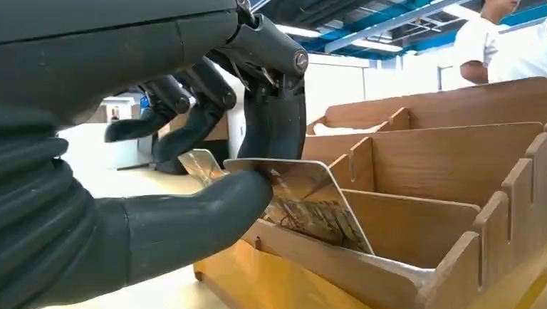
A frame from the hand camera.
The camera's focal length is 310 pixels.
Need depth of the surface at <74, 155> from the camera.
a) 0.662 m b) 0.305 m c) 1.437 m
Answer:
c
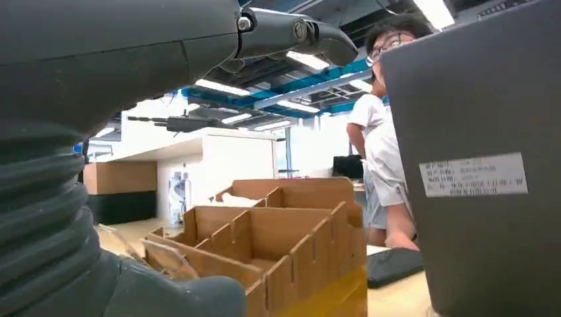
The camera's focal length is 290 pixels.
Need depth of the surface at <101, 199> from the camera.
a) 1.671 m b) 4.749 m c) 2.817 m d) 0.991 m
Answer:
d
